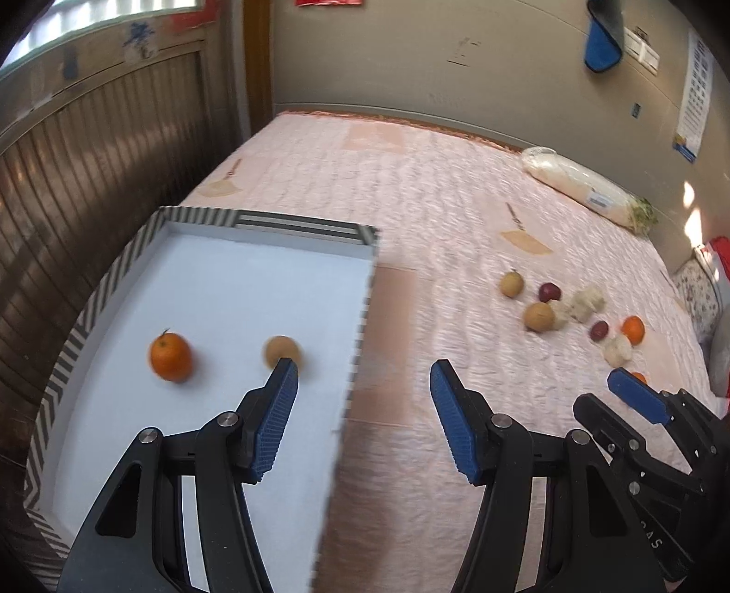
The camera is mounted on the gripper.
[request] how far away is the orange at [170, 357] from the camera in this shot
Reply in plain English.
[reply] I'd estimate 14.4 centimetres.
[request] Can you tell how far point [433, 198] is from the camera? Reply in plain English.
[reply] 32.5 centimetres or so.
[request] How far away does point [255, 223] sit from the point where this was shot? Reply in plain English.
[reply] Point [255, 223] sits about 23.1 centimetres away.
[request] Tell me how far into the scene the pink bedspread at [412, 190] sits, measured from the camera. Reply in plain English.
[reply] That's 33.2 centimetres.
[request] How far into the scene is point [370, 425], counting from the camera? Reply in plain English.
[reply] The depth is 16.3 centimetres.
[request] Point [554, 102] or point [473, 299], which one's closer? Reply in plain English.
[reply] Point [473, 299] is nearer the lens.
